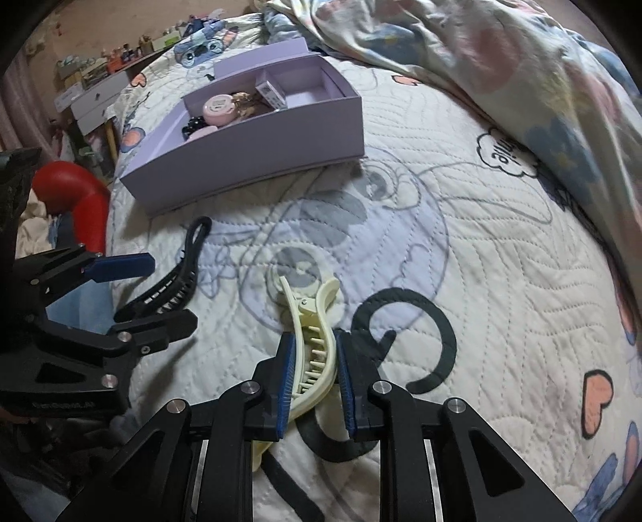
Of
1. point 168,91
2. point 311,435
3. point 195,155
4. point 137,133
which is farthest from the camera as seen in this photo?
point 168,91

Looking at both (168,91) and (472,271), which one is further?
(168,91)

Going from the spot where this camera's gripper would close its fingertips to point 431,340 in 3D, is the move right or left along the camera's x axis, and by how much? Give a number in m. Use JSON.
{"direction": "right", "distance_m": 0.068}

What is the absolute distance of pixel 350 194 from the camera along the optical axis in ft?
0.64

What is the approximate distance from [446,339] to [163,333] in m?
0.16

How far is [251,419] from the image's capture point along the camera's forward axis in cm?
6.7

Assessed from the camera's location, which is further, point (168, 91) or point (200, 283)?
point (168, 91)

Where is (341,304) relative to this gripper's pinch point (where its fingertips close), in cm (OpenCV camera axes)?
(1.4, -1.8, 2.1)

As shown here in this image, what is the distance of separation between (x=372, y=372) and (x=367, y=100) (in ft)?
1.02

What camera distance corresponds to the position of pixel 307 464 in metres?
0.10

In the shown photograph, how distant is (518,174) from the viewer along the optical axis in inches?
7.32

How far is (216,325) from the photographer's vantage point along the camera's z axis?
0.487 ft

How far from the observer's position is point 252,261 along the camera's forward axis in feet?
0.56

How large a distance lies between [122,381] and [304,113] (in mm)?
194

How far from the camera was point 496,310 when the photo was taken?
0.447ft

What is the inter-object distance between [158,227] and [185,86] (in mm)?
500

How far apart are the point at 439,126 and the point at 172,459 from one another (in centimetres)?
34.0

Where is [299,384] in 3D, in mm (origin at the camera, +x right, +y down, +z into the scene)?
(-8, 54, 112)

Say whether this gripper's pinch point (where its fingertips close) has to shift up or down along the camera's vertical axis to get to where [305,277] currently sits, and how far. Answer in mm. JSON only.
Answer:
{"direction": "up", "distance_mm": 34}

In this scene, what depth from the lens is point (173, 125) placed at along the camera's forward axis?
0.830ft

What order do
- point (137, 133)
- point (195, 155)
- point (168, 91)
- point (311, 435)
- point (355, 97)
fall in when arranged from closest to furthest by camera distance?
1. point (311, 435)
2. point (355, 97)
3. point (195, 155)
4. point (137, 133)
5. point (168, 91)

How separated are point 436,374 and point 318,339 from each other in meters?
0.07

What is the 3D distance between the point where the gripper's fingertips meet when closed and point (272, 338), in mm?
31

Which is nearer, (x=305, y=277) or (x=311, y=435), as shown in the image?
(x=311, y=435)

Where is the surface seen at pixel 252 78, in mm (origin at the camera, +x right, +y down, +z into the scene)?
(-94, -289, 273)

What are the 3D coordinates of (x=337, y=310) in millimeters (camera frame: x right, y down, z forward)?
(13, 22, 149)

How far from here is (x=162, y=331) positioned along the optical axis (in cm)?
11.0
